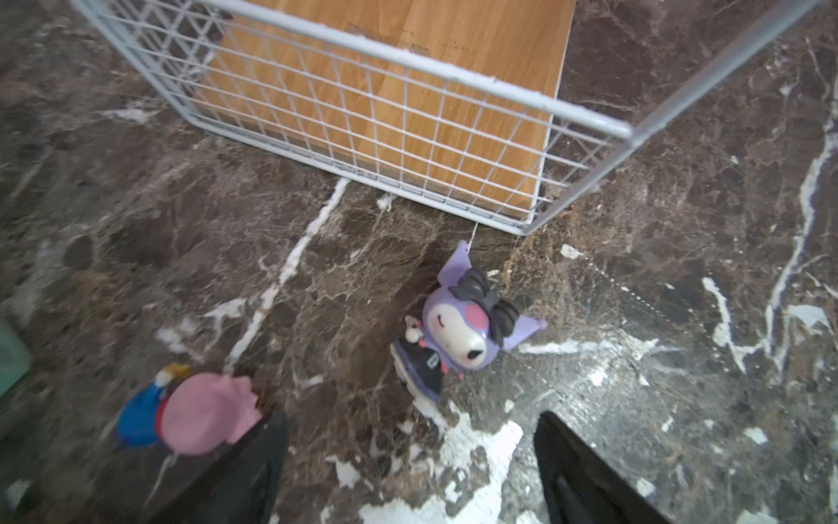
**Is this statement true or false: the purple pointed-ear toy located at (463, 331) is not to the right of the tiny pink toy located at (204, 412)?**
False

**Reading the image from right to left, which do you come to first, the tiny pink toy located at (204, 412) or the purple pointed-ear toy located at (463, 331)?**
The purple pointed-ear toy

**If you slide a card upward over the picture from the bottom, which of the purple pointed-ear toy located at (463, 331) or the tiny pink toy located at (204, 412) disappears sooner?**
The tiny pink toy

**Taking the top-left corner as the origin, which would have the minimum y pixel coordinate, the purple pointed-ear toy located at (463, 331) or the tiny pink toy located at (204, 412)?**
The purple pointed-ear toy

